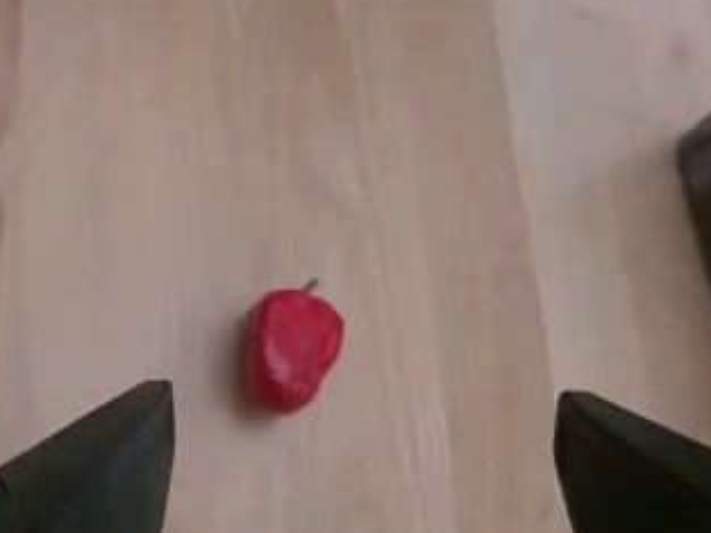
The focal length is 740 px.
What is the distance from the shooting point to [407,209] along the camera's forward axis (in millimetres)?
269

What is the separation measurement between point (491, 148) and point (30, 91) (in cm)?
17.3

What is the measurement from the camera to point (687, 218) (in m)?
0.338

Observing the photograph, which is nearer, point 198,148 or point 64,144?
point 64,144

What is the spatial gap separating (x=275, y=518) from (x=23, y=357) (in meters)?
0.084

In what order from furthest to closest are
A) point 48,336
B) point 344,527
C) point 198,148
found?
1. point 198,148
2. point 344,527
3. point 48,336

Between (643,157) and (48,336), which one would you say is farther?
(643,157)

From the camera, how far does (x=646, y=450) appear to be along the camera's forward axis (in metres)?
0.085

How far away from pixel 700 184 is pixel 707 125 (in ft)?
0.086

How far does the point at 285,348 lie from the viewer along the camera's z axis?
20.5 cm

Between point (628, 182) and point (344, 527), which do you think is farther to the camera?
point (628, 182)

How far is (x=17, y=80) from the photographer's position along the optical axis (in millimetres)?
218

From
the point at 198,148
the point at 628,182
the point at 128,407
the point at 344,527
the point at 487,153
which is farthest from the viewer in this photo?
the point at 628,182

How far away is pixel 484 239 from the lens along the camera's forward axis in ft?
0.920

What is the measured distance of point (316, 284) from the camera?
24.0 cm

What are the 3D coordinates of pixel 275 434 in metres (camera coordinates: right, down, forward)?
(-0.024, 0.050, 0.217)

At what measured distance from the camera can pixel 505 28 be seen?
327mm

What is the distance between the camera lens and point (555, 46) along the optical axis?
33.9 centimetres

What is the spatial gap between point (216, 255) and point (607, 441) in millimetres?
158

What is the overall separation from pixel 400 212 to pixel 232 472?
0.365ft

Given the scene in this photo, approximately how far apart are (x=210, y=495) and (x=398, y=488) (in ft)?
0.200

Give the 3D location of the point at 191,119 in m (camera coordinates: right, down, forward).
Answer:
(-0.055, -0.049, 0.241)

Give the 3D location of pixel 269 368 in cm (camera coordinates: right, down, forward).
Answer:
(-2.4, 2.8, 20.2)
